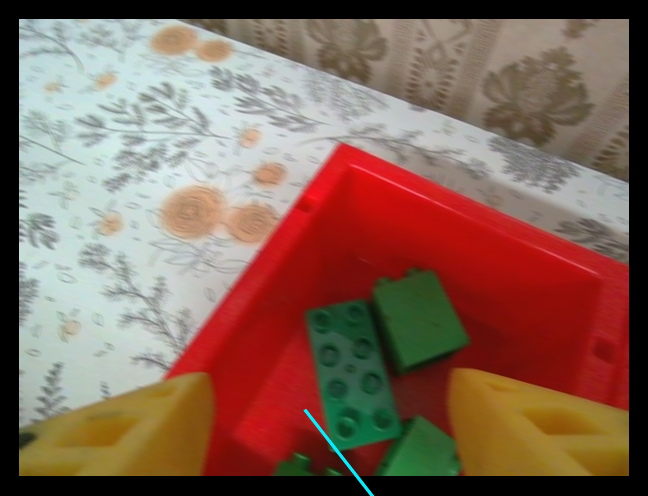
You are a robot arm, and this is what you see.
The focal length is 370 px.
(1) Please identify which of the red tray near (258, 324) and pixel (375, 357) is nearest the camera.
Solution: the red tray near (258, 324)
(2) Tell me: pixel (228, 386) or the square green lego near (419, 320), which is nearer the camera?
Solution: pixel (228, 386)
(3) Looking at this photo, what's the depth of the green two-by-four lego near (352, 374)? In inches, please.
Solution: approx. 6.6 inches
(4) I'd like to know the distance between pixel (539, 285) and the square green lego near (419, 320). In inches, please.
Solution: approx. 2.0 inches
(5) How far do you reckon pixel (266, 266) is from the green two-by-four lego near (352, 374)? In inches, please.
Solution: approx. 2.7 inches
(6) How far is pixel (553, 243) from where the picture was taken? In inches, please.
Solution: approx. 5.3 inches
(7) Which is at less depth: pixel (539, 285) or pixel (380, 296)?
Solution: pixel (539, 285)
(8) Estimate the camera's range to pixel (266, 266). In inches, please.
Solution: approx. 5.2 inches
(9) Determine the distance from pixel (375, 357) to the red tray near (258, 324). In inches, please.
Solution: approx. 2.4 inches
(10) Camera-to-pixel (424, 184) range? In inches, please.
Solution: approx. 5.8 inches
